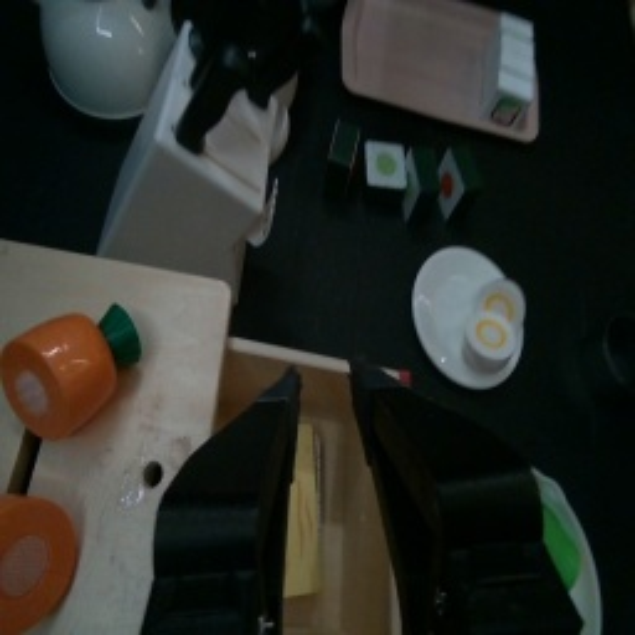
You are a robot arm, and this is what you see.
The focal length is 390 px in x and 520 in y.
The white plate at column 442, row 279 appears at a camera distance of 14 inches.
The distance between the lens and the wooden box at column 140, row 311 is 7 inches.
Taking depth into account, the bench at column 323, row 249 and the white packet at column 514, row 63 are 10 inches apart.
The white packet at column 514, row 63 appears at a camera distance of 16 inches.
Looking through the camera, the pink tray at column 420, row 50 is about 17 inches away.
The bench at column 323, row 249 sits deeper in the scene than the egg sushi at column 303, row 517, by 4 inches.
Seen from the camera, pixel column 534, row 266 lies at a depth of 14 inches.
